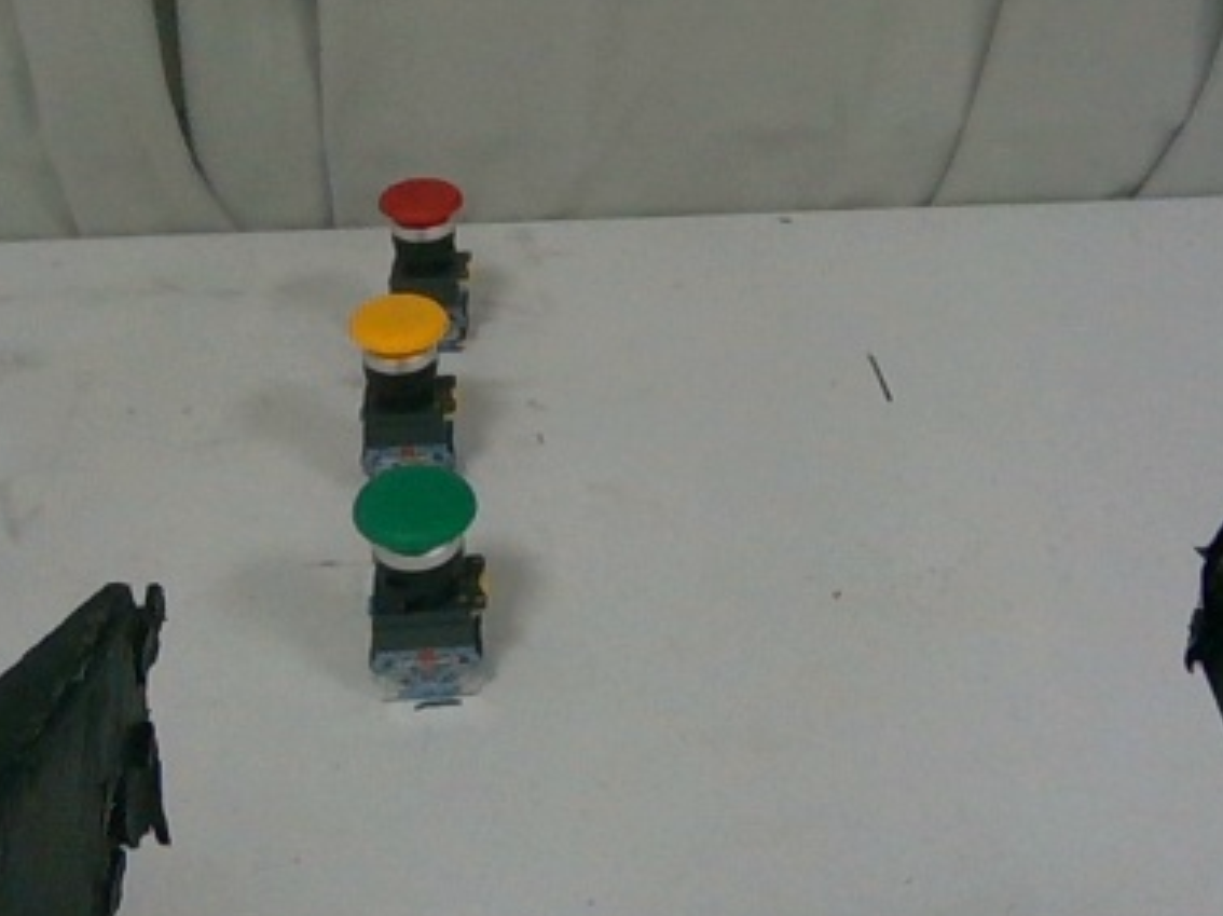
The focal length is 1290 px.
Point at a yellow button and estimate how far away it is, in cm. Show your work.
Pixel: (393, 325)
Edges: (351, 326), (448, 326)
Size in pixels = 448 − 351 = 97 px
Physical size ≈ 3.7 cm
Depth = focal length × physical size ÷ size in pixels = 1290 × 3.7 ÷ 97 = 49.2 cm
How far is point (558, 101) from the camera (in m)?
0.670
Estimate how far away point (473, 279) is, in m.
0.669
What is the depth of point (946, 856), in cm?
37.7
